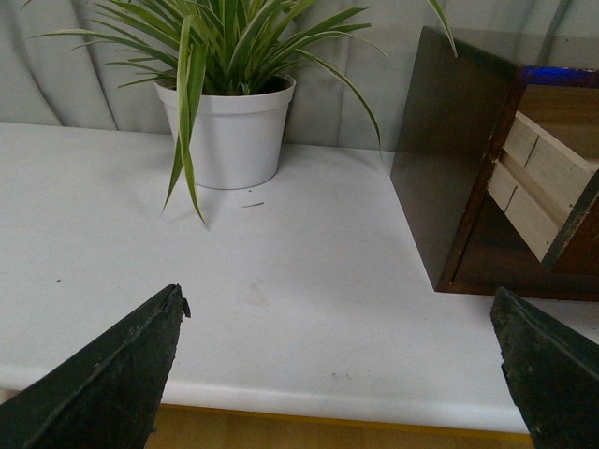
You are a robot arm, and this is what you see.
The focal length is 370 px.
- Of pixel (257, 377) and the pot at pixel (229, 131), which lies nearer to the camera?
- That would be pixel (257, 377).
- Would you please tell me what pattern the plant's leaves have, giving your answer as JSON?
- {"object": "plant leaves", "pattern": "lengthwise stripes with paler edges"}
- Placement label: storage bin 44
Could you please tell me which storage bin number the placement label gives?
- The label gives storage bin 44.
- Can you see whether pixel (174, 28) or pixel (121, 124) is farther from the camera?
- Pixel (121, 124), by depth.
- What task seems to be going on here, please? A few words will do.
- Possibly opening or closing a drawer.
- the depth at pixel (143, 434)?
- 3.2 inches or so.
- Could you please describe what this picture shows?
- A leafy green plant in a white pot stands on a white surface near a dark wooden cabinet with a pale wooden drawer pulled open, with two dark gripper fingers in the foreground.
